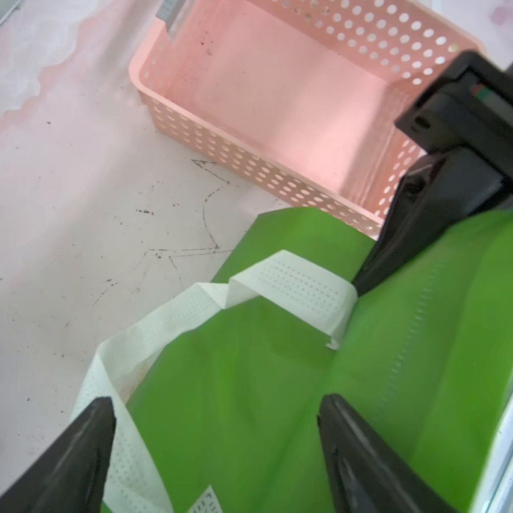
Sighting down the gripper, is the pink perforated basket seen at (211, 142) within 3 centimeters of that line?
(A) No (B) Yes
A
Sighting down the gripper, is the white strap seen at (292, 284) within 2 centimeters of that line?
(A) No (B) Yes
A
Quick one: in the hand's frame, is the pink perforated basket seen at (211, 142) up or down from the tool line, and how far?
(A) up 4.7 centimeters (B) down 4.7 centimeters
A
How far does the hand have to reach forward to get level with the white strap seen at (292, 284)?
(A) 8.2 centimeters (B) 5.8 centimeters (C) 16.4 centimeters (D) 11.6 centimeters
B
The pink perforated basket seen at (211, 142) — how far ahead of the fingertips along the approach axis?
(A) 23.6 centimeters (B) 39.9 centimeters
A
